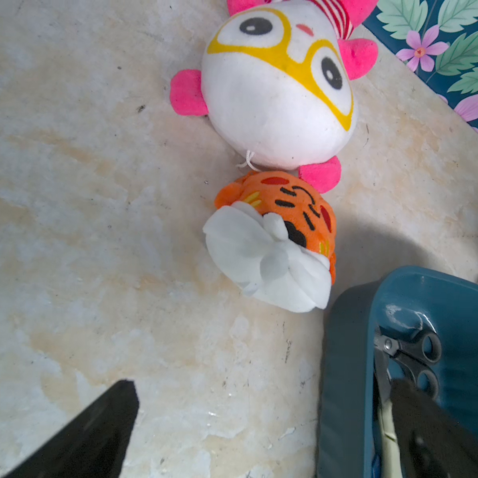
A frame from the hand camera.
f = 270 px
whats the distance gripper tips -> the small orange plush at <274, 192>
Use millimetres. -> 118 millimetres.
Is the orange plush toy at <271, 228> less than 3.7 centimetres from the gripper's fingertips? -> No.
